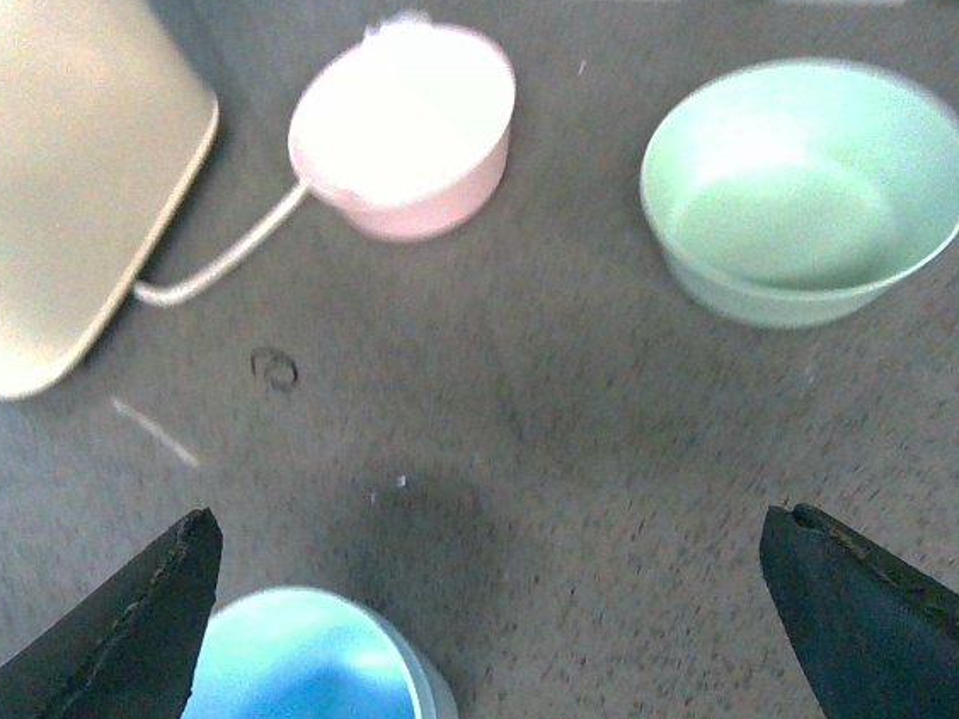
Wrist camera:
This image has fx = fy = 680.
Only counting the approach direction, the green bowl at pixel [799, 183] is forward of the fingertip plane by 0.23m.
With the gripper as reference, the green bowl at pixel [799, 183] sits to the right.
